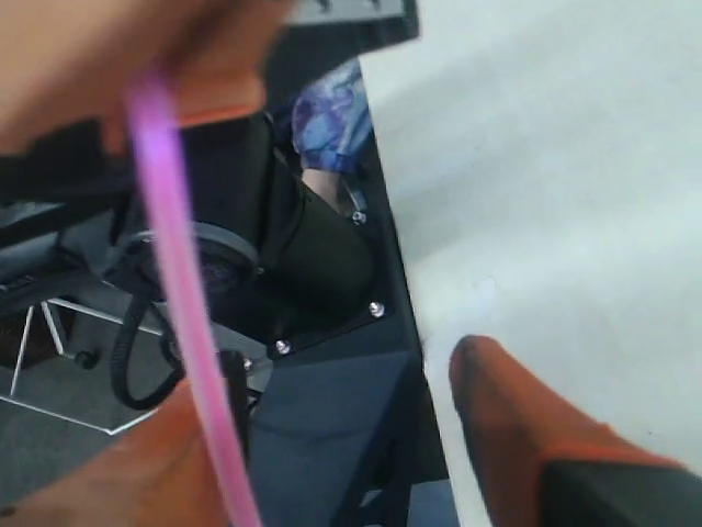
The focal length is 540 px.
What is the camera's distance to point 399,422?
338 millimetres

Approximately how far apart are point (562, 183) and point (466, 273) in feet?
0.267

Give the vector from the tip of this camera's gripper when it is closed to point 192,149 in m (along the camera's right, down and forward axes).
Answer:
(-0.077, -0.077, 0.140)

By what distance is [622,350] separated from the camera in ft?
0.902

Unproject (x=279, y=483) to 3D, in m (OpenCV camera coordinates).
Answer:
(-0.047, 0.163, 0.365)

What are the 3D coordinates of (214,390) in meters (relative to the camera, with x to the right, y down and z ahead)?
(-0.023, 0.025, 0.091)

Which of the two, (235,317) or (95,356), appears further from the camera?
(95,356)

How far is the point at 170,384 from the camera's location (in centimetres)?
36.4

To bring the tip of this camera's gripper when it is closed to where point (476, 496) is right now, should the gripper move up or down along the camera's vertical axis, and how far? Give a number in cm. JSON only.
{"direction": "down", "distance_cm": 9.6}

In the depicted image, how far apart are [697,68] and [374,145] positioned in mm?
224

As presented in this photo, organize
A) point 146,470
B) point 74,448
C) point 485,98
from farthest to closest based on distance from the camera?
point 74,448 → point 485,98 → point 146,470

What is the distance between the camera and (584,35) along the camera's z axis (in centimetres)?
39.0

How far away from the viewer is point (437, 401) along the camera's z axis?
0.311 m

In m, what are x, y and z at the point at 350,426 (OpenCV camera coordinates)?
(0.001, 0.116, 0.341)

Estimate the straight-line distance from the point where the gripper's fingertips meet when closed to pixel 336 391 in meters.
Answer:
0.235

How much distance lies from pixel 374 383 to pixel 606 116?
0.732ft

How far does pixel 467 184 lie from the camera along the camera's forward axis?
1.232 feet

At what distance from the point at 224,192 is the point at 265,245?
0.113ft

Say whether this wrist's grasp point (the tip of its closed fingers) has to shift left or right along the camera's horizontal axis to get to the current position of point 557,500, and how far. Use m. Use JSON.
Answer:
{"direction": "right", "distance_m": 0.024}

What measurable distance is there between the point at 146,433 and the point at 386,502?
0.327m

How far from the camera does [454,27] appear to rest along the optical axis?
18.35 inches

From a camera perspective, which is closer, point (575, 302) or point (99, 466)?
point (99, 466)

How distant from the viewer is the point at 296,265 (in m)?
0.297

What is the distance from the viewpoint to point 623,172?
0.322 metres

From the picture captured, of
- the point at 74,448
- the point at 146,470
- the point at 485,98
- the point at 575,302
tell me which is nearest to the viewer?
the point at 146,470

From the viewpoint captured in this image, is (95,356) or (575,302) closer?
(575,302)

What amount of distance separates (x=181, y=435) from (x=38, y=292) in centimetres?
31.9
